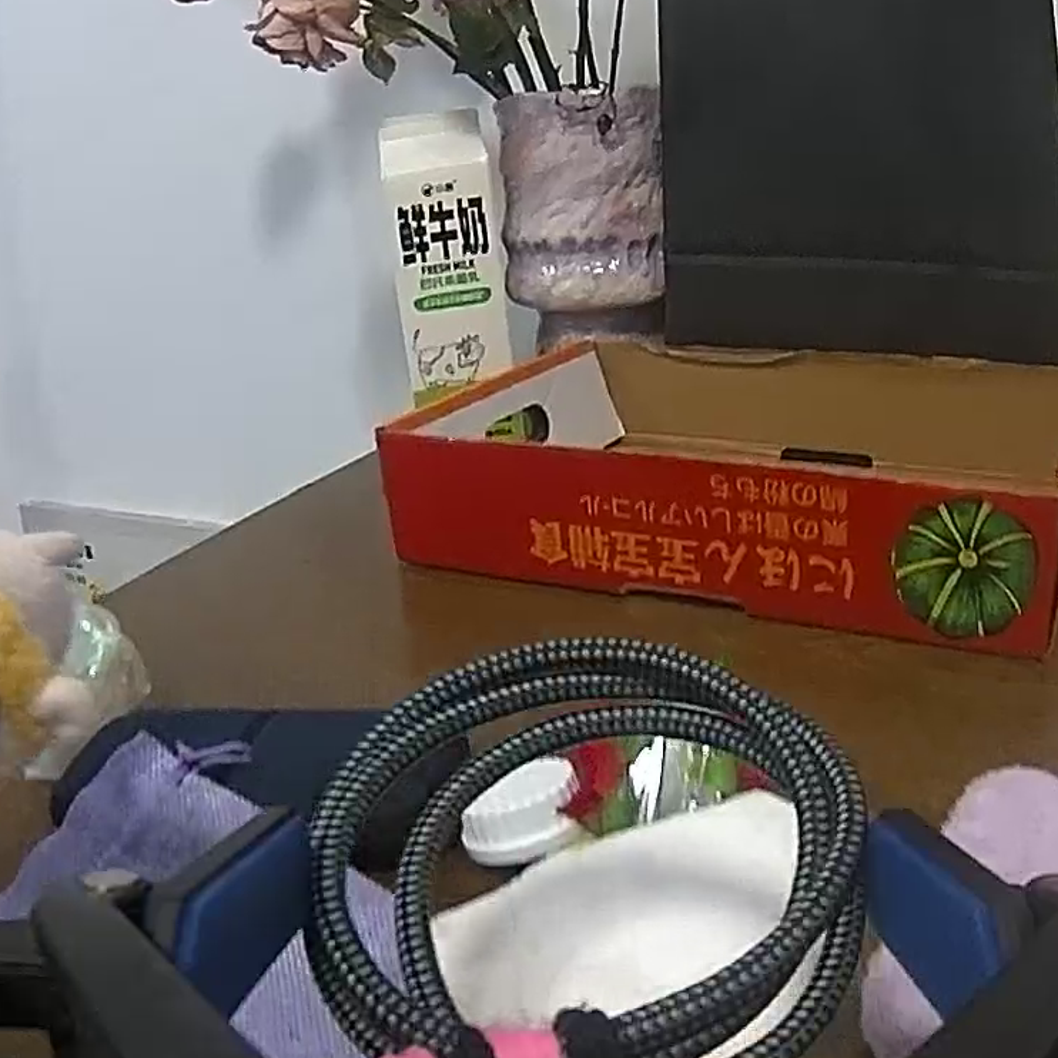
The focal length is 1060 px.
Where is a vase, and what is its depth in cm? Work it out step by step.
Pixel: (582, 163)
Edge pixels: (503, 222), (663, 214)
Span in the image = √((663 − 503)² + (222 − 214)²) = 160 px
Physical span ≈ 10.7 cm
Depth = focal length × physical span / span in the image = 1060 × 10.7 / 160 = 70.9 cm
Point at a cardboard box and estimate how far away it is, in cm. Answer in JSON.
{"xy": [843, 491], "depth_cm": 41.0}
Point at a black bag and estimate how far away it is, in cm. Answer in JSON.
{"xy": [859, 97], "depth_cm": 56.8}
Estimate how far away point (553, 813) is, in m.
0.306
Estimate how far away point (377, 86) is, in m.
0.832
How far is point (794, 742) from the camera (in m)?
0.151
